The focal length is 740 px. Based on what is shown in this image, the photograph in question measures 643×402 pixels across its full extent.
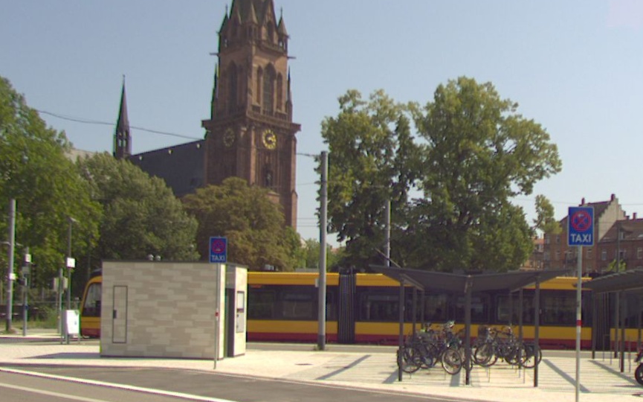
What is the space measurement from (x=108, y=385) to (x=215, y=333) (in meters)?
6.88

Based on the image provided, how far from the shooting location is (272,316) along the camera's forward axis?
109 feet

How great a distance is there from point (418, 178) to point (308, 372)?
45643 millimetres

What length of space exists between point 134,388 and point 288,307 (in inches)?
838

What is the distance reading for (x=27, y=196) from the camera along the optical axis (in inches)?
2694

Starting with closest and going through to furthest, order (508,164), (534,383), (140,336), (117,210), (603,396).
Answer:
(603,396) → (534,383) → (140,336) → (508,164) → (117,210)

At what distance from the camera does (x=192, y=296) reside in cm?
2208

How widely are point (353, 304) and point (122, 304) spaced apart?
42.1 feet

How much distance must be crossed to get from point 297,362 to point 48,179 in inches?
1953

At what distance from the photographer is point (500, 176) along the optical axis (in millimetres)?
59913

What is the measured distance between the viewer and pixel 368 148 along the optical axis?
212ft

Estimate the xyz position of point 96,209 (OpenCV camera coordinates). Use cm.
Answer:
(-2010, 86, 6886)

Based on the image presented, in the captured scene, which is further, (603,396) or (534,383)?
(534,383)

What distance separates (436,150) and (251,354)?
1614 inches

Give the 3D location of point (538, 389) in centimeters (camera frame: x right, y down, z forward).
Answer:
(463, 389, 1519)

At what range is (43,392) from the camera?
527 inches

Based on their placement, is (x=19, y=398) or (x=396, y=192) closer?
(x=19, y=398)

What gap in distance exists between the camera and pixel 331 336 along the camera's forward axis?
32647 millimetres

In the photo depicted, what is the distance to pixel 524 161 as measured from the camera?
59396 millimetres

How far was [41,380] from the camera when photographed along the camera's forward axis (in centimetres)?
1617

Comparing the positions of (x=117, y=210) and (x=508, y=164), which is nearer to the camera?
(x=508, y=164)

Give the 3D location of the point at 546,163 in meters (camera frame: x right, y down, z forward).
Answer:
(18.15, -2.97, 59.06)

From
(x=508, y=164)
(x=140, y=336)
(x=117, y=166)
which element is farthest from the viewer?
(x=117, y=166)
